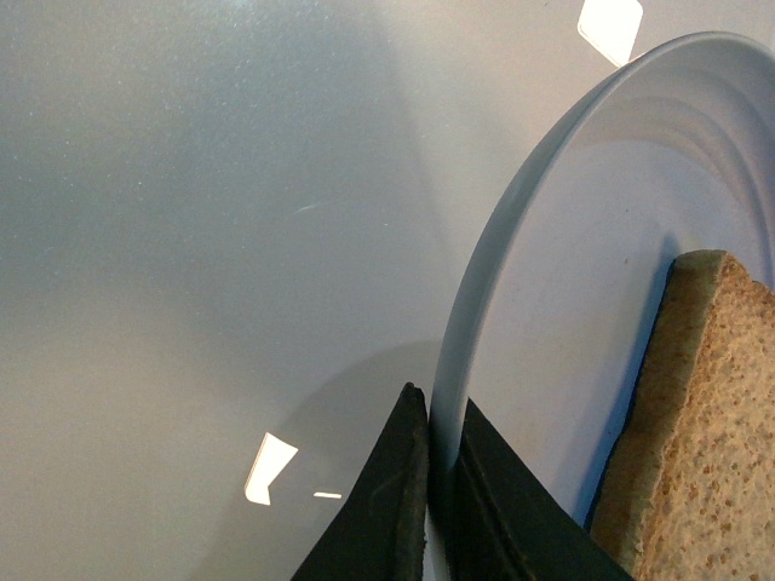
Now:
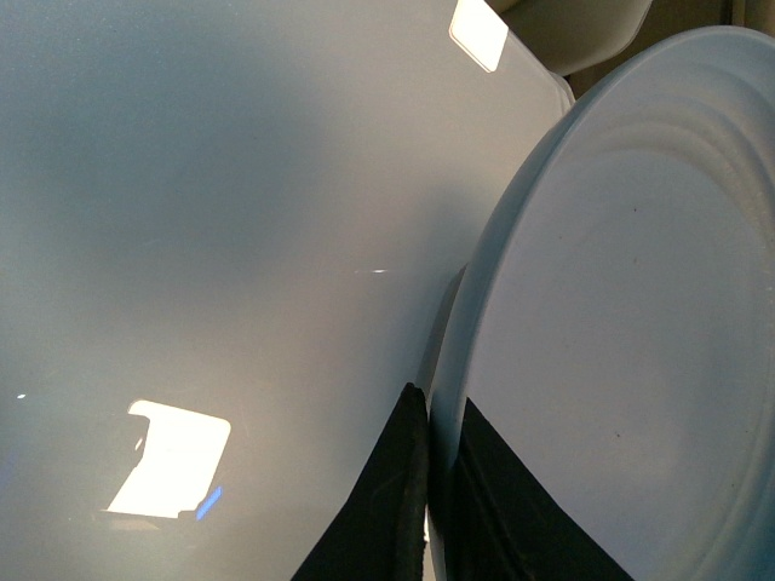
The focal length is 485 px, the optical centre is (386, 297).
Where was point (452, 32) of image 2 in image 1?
out of view
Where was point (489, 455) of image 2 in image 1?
on the gripper
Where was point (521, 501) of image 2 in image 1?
on the gripper
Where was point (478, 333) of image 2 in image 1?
moved
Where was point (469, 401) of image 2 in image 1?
on the gripper
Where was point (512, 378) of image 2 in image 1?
moved
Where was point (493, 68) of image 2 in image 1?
out of view
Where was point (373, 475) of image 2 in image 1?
on the gripper
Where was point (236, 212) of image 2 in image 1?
hidden
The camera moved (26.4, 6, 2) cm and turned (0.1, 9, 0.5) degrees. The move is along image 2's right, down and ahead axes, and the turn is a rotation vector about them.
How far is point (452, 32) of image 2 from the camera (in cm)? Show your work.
Match in image 1: out of view, so can't triangulate
Depth by eye ≈ 49.3 cm
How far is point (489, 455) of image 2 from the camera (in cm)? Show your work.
Match in image 1: it moves with the camera, so can't triangulate
Depth by eye ≈ 7.7 cm
